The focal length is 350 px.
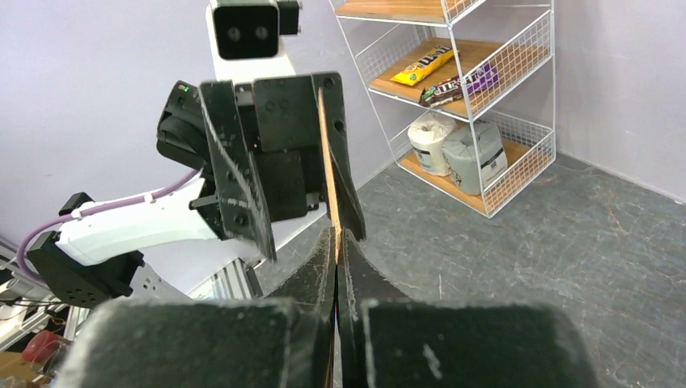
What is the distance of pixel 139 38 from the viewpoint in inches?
23.81

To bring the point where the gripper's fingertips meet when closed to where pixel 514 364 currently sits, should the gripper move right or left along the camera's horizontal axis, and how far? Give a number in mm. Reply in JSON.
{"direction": "right", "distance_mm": 17}

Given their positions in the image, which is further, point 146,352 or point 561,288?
point 561,288

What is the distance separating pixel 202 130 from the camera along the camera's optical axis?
0.295m

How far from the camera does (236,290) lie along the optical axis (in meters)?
0.866

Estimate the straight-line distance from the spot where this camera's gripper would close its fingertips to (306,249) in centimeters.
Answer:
72.9

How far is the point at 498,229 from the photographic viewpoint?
26.50 inches

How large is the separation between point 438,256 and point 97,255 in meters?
0.561

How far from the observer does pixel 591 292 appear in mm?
535

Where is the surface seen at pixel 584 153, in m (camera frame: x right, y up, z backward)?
(0.479, 0.082, -0.681)

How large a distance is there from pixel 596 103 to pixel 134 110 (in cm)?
83.2

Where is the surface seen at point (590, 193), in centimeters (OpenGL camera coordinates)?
(46.4, 0.2, -64.3)

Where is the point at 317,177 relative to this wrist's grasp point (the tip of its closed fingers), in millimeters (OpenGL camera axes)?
(-15, 30, -98)

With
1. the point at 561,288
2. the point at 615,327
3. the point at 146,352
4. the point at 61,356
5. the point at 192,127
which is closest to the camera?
the point at 146,352

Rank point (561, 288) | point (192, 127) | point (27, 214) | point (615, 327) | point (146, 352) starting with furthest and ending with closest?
point (27, 214)
point (561, 288)
point (615, 327)
point (192, 127)
point (146, 352)

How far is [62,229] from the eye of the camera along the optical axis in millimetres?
396

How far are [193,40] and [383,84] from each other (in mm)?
379

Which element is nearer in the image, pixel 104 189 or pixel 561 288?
pixel 561 288

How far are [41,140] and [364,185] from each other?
2.216 ft

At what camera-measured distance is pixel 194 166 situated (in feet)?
1.084

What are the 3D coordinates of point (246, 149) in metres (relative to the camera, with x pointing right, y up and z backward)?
(-0.056, 0.027, -0.206)

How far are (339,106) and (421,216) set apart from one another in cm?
58.3

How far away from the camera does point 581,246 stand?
58.6cm

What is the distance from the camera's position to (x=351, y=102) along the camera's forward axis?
2.759 feet

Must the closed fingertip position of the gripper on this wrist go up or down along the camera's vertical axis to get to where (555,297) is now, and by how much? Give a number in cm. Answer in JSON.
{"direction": "down", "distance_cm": 14.6}

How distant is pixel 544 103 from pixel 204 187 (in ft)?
2.121

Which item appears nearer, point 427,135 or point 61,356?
point 427,135
